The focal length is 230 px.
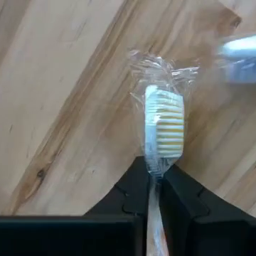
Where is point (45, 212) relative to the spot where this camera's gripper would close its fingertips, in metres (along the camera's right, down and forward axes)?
(-0.053, 0.023, 0.009)

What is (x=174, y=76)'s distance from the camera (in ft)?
0.313

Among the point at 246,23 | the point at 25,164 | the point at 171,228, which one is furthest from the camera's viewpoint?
the point at 25,164

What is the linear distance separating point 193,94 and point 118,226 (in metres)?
0.074

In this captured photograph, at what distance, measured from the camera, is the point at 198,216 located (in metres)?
0.056

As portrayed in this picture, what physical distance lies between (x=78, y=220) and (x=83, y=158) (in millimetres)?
74

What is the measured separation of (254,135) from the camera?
0.328 feet

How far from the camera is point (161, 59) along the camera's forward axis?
0.309ft

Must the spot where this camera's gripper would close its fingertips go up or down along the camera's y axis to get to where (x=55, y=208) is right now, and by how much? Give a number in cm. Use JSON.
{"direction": "down", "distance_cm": 2.1}

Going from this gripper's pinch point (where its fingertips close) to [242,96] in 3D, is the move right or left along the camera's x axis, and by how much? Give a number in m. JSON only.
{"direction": "right", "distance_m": 0.037}

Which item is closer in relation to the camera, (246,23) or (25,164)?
(246,23)

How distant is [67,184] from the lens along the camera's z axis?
113 millimetres

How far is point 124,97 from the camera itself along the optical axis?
0.327 feet

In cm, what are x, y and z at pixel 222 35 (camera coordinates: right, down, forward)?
(3.7, -3.6, 9.0)

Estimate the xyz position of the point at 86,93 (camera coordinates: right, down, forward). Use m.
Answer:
(-0.018, -0.015, 0.100)

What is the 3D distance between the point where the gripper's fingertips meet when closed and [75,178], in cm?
3.7

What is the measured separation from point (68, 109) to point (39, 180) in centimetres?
4.0

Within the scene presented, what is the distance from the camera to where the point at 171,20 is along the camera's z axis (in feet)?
0.296

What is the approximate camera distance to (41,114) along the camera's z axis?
104 mm

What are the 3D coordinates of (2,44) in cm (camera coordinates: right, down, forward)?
(-5.3, -3.5, 9.7)

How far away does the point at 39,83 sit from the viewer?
10.0cm

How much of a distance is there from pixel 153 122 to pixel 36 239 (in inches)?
2.48

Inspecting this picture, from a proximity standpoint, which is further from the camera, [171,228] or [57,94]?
[57,94]

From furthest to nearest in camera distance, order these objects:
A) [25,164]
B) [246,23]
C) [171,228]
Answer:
[25,164] → [246,23] → [171,228]

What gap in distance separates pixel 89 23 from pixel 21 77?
0.038 m

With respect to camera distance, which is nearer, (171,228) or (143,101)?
(171,228)

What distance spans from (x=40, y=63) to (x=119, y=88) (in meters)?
0.035
